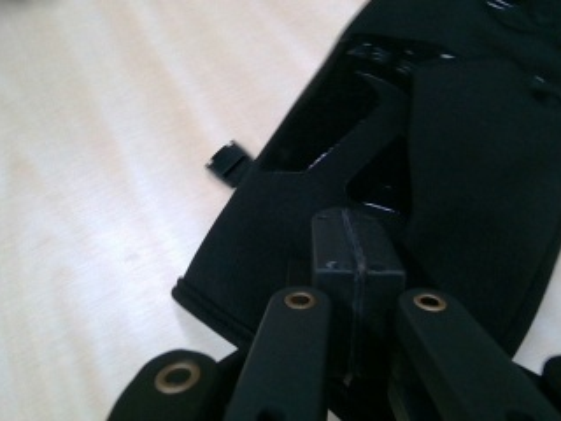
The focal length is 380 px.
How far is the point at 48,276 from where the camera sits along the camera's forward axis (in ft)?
0.44

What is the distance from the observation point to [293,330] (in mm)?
62

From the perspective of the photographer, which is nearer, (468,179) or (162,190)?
(468,179)

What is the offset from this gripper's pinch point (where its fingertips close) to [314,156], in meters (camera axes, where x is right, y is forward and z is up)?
(-0.005, 0.009, 0.023)

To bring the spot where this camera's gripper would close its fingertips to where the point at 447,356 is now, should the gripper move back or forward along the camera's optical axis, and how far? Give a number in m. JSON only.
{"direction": "back", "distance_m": 0.057}

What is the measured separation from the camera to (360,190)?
0.11 metres

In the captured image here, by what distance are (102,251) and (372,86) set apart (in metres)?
0.11

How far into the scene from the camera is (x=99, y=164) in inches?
5.81

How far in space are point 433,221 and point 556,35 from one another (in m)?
0.09

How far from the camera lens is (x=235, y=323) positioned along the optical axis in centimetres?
9.6

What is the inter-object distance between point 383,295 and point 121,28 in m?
0.16

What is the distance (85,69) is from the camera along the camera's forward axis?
166 millimetres

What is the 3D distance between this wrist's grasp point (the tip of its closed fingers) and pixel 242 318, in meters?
0.04

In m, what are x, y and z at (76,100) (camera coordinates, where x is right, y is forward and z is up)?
(-0.083, 0.161, 0.045)

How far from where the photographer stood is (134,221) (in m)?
0.14

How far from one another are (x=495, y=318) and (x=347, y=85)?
0.09m

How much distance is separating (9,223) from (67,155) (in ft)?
0.10

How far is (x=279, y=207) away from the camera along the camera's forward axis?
0.11m

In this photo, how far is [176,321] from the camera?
121 millimetres

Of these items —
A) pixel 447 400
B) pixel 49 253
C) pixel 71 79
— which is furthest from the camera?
pixel 71 79

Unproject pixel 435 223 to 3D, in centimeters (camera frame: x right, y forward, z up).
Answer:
(4.3, 10.3, -0.4)

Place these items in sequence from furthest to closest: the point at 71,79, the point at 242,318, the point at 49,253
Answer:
the point at 71,79 > the point at 49,253 > the point at 242,318

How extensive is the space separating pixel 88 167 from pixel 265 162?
72 mm

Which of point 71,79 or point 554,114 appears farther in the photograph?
point 71,79

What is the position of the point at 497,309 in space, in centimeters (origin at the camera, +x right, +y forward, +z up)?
(5.3, 8.9, -2.4)

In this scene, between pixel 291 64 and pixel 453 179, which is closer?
pixel 453 179

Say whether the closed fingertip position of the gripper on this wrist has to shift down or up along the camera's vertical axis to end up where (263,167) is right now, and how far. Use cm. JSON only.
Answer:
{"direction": "up", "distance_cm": 2.0}
